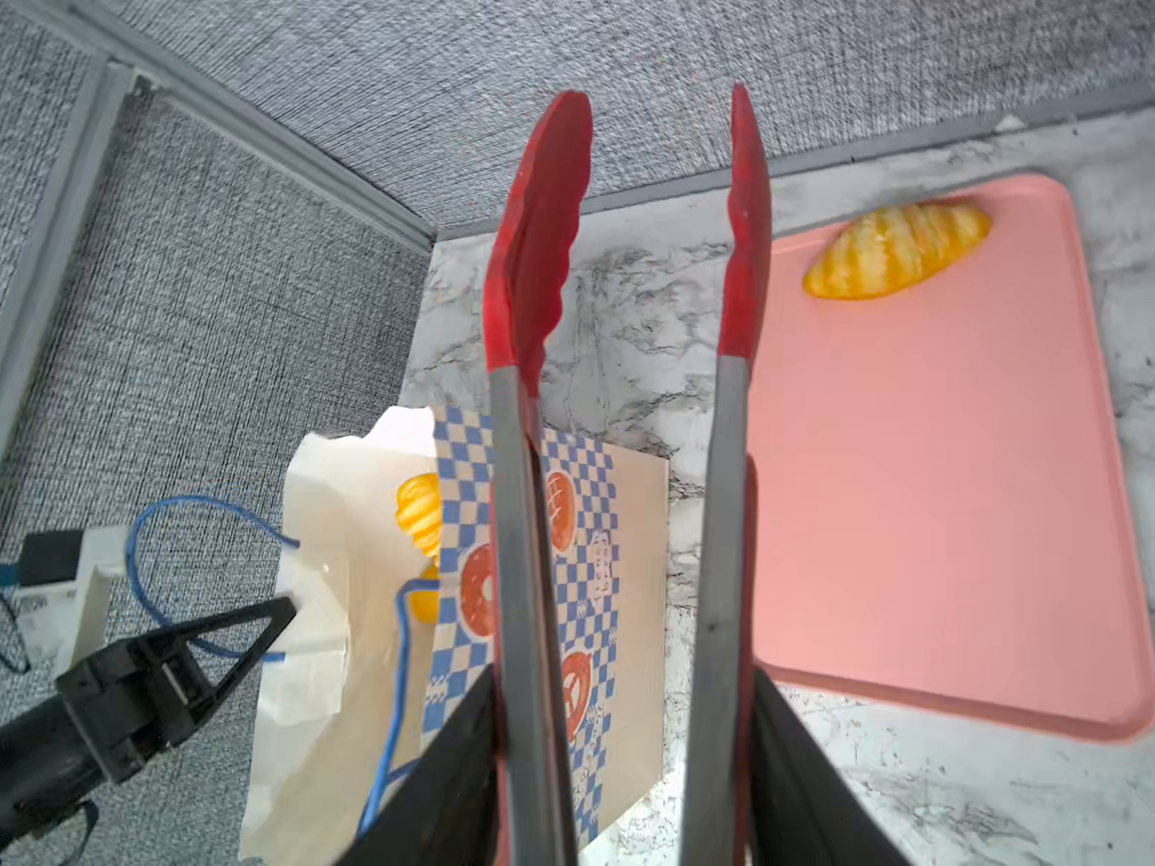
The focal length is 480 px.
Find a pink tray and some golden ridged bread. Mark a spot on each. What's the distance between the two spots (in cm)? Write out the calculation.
Pink tray: pixel (951, 590), depth ≈ 35.8 cm
Golden ridged bread: pixel (898, 245), depth ≈ 38.6 cm
Offset in the image plane ≈ 25.0 cm
Depth offset = 38.6 - 35.8 = 2.8 cm
Total distance = √(offset in the image plane² + depth offset²) = √(25.0² + 2.8²) = 25.2 cm
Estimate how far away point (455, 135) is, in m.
0.621
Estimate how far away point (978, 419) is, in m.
0.371
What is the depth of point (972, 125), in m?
0.431
